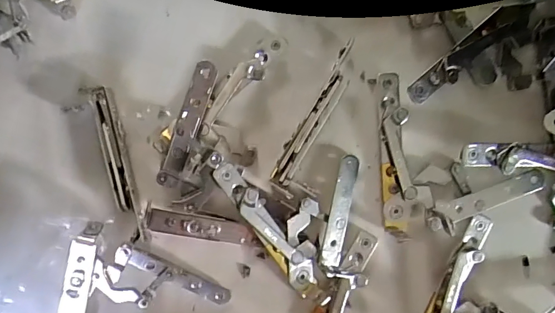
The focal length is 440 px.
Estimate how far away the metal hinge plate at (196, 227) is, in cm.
38.5
